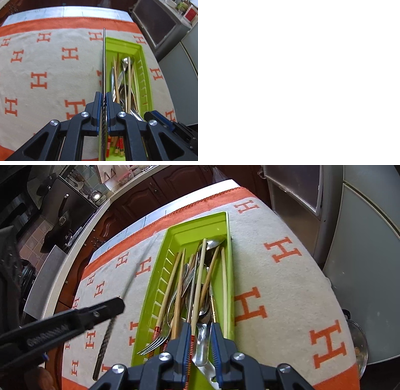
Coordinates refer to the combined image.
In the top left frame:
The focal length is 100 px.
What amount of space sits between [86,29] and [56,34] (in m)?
0.10

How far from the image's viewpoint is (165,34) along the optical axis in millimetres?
567

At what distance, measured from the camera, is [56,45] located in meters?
0.27

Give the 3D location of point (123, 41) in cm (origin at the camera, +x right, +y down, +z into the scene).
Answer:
(7.0, -10.9, 26.4)

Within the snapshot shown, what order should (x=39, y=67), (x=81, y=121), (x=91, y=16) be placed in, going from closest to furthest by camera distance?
(x=81, y=121) < (x=39, y=67) < (x=91, y=16)

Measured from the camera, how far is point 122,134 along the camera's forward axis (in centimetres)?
7.3

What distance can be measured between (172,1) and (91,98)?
93.1 cm

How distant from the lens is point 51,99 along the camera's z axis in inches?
8.26

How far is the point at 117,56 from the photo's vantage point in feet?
0.94

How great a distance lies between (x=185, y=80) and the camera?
0.47 m

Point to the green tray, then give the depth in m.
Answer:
(145, 69), 0.241 m

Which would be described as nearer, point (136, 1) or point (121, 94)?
point (121, 94)

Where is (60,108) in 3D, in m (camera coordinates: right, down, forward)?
(-0.084, 0.063, 0.207)

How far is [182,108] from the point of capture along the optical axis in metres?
0.49

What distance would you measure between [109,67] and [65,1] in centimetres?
91.8

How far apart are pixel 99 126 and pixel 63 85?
174 mm

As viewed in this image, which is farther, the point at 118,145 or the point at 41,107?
the point at 41,107

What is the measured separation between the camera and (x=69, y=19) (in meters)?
0.32
